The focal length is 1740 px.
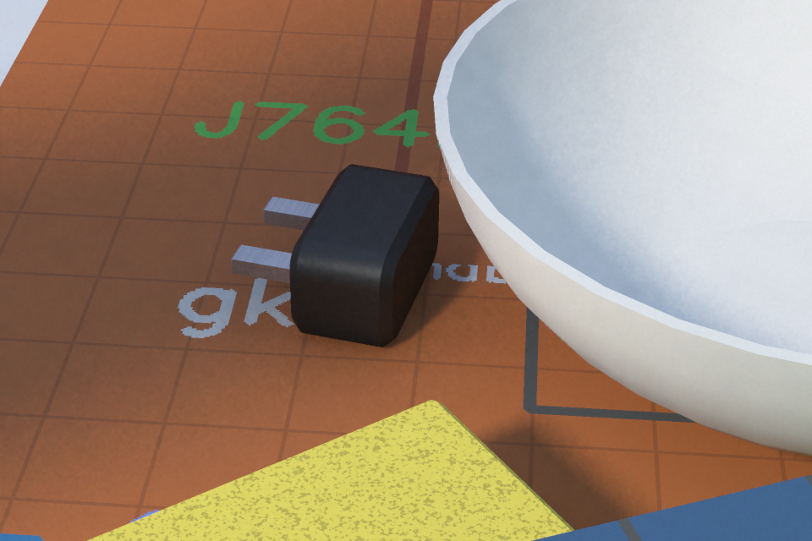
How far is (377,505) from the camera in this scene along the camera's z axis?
314 mm

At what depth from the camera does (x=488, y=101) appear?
0.412 metres

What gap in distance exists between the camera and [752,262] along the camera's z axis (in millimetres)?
424

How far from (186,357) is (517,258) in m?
0.095

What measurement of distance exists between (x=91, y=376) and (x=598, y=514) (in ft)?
0.389

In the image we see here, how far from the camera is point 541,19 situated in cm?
43.1

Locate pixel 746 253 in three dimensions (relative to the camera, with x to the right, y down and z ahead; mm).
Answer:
(84, -4, 427)

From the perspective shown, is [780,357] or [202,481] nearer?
[780,357]

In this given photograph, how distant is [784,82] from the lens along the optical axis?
0.458 meters

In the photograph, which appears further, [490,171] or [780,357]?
[490,171]

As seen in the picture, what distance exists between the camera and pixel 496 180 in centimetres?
40.3

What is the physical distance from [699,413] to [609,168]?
0.375ft

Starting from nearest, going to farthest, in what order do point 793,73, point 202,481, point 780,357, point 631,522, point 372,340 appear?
1. point 631,522
2. point 780,357
3. point 202,481
4. point 372,340
5. point 793,73

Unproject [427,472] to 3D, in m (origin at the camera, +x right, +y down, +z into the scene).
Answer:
(0.004, 0.037, 0.321)

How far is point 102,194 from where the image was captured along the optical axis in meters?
0.454

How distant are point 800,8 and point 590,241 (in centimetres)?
9.4

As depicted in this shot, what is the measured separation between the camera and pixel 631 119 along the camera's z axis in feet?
1.464
